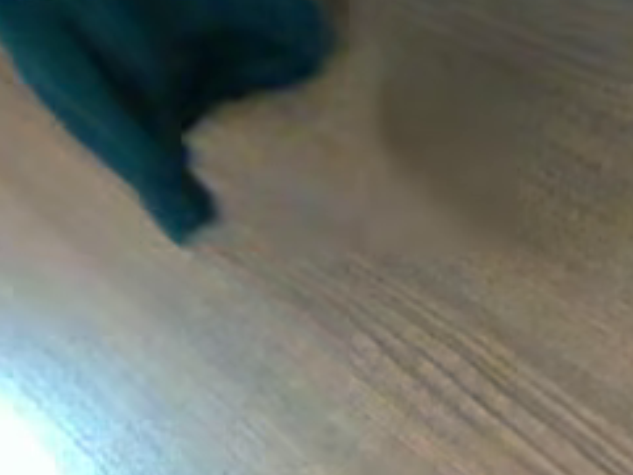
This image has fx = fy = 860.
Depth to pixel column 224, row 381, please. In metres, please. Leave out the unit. 0.460
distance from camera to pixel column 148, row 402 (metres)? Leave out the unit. 0.476
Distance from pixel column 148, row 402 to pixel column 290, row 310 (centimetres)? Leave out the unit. 9.6
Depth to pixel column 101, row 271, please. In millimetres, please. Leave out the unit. 524
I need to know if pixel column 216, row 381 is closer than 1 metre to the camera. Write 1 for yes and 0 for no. 1
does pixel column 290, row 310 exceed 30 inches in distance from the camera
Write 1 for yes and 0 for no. 0
